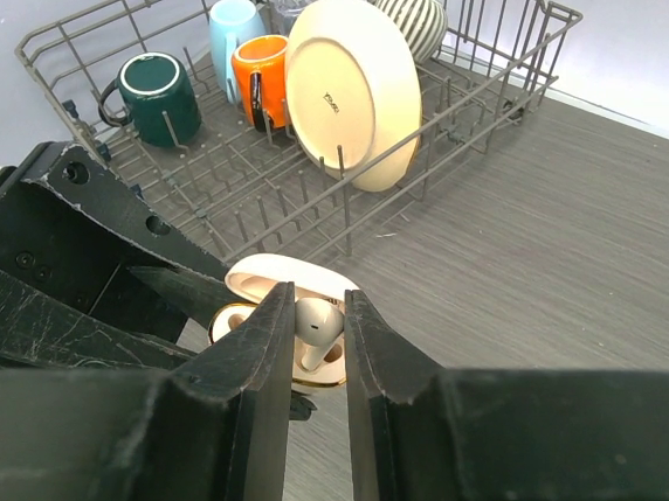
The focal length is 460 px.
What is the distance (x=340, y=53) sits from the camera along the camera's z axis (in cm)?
42.2

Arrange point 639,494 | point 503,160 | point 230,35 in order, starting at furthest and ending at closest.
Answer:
point 503,160
point 230,35
point 639,494

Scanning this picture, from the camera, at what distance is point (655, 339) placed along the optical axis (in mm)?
476

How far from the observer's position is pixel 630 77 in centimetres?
62.0

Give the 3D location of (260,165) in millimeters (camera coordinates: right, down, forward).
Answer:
(-96, -110, 589)

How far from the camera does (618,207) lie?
559 millimetres

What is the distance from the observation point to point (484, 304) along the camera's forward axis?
0.50 metres

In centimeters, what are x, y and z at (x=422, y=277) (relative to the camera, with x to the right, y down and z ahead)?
(10.0, 3.0, 52.2)

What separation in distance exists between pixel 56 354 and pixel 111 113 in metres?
0.52

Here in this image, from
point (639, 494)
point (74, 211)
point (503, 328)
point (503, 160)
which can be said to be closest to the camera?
point (639, 494)

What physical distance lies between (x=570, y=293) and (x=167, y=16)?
0.66 metres

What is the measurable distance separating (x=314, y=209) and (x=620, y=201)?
0.38 meters

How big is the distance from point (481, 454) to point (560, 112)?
0.72 meters

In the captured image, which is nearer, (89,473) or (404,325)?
(89,473)

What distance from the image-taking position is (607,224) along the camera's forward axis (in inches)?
21.54

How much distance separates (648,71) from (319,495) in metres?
0.66

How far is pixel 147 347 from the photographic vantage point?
15.6cm

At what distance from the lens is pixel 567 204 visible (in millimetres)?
564

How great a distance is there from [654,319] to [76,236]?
1.785 feet

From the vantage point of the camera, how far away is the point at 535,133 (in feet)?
2.05

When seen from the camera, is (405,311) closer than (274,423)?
No

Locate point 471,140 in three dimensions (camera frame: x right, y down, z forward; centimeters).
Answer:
(15.4, -12.3, 51.3)

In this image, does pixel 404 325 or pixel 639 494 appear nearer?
pixel 639 494
